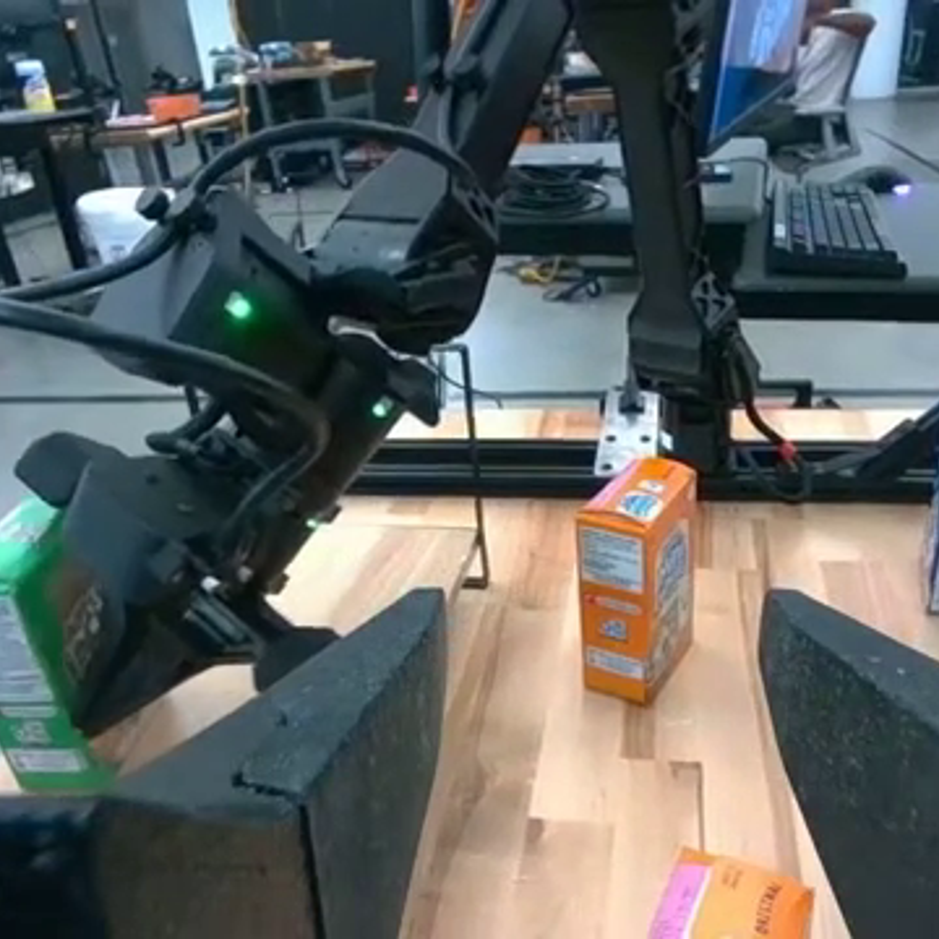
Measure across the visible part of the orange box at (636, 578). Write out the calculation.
Real span ≈ 13.7 cm
Edges: (636, 462), (636, 702)
Span in pixels = 702 - 462 = 240 px
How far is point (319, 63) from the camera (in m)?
5.139
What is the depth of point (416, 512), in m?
0.695
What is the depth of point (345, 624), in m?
0.506
